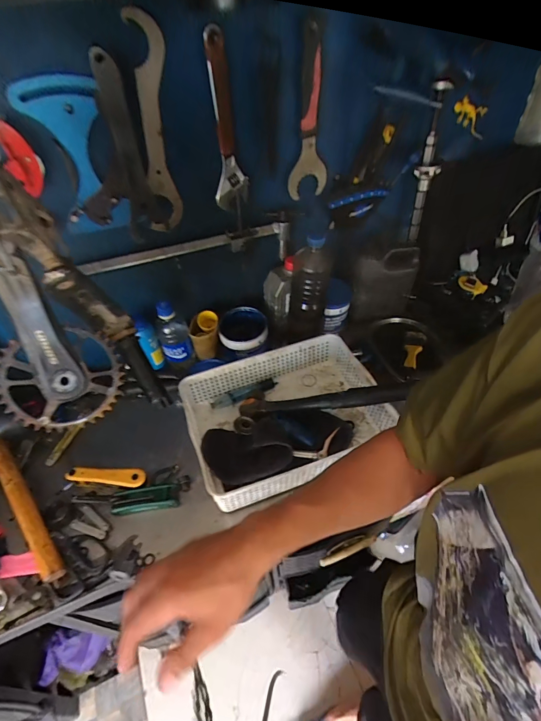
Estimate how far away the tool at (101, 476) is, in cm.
61.2
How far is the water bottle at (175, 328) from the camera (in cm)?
72.8
